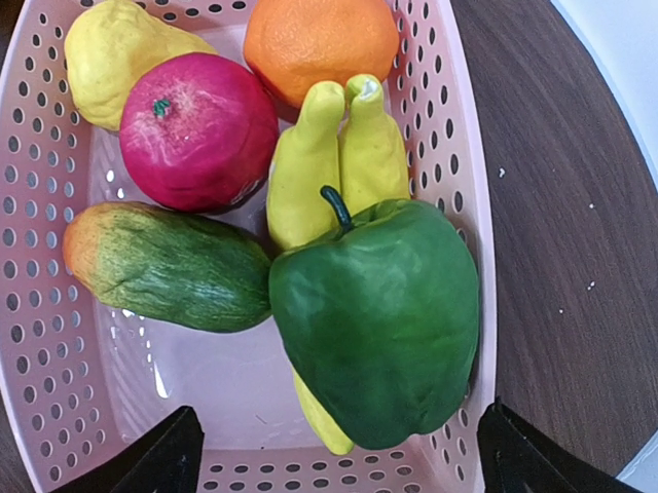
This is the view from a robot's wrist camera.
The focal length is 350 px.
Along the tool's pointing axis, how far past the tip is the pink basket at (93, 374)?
5.6 cm.
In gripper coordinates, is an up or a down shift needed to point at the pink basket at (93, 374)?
Down.
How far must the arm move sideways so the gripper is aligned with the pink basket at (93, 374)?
Left: 14.6 cm.
